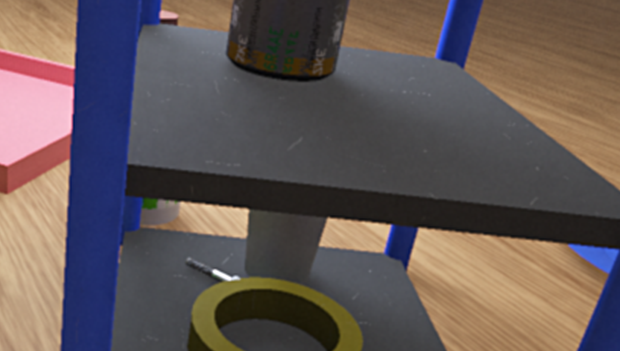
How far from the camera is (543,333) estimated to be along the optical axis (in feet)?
1.824

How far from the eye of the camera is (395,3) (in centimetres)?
206.4

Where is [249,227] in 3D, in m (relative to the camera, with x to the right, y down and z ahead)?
(-0.043, 0.037, 0.509)

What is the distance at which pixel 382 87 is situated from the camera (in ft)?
1.423

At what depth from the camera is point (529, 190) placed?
1.026 ft

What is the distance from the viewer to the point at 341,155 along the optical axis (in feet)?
1.023

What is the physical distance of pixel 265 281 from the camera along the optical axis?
1.545 ft

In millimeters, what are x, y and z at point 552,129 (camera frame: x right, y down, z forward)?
(340, -64, 1094)

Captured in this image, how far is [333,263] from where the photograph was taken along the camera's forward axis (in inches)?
22.21

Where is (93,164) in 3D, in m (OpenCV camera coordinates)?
(-0.077, -0.004, 0.249)

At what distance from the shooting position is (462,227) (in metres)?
0.293

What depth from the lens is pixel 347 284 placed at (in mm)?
538
